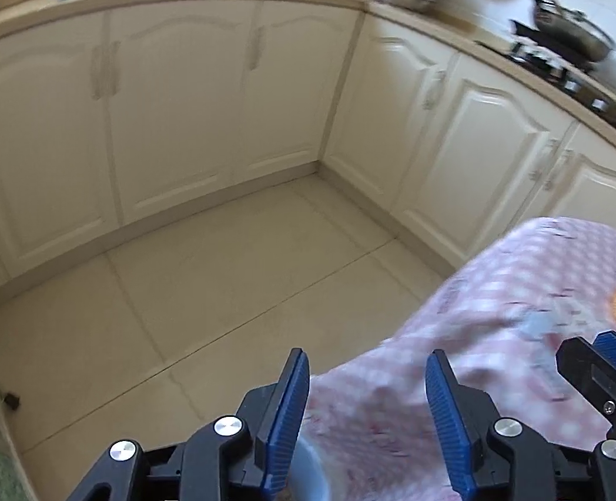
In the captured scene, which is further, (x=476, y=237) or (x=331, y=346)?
(x=476, y=237)

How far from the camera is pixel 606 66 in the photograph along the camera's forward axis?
91.7 centimetres

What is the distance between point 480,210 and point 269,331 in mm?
751

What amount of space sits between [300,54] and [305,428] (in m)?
1.08

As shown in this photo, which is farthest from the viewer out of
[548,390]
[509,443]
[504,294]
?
[504,294]

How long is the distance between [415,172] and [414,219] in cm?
17.8

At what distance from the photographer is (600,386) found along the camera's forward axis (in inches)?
3.64

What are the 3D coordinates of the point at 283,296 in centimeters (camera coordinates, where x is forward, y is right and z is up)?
(111.4, -7.8, -14.1)

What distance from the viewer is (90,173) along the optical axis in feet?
2.87

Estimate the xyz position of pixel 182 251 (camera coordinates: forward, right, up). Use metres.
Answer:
(1.157, -0.418, -0.002)

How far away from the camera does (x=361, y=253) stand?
1.31 meters

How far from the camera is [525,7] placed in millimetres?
1068

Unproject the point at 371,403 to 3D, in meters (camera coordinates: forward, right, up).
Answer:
(0.338, 0.060, -0.154)

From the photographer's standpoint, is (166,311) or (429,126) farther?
(429,126)

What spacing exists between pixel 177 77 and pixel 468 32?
4.101ft

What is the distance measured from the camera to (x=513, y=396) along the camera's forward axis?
191 millimetres

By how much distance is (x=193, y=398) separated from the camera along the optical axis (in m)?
0.83

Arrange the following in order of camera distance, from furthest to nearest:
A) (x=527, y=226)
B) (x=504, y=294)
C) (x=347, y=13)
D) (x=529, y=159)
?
(x=347, y=13) > (x=529, y=159) > (x=527, y=226) > (x=504, y=294)

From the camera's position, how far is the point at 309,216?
140.2 cm

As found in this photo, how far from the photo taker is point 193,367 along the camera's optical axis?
0.89m

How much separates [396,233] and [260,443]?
135.7cm

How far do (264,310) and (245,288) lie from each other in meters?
0.10

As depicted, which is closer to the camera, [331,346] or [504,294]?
[504,294]
